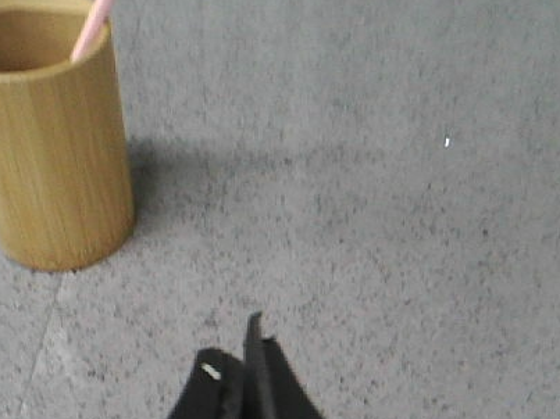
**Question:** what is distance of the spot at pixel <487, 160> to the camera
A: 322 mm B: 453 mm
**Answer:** B

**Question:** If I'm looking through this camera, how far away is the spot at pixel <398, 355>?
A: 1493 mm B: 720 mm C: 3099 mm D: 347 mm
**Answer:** D

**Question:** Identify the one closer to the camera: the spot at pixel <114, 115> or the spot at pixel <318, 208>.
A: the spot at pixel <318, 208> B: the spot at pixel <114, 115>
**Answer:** B

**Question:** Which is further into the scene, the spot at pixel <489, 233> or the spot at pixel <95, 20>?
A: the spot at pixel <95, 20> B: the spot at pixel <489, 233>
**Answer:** B

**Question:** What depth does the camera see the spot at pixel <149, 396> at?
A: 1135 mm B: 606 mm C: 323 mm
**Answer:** C

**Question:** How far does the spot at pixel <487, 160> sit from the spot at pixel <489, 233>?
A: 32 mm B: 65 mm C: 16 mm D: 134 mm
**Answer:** B

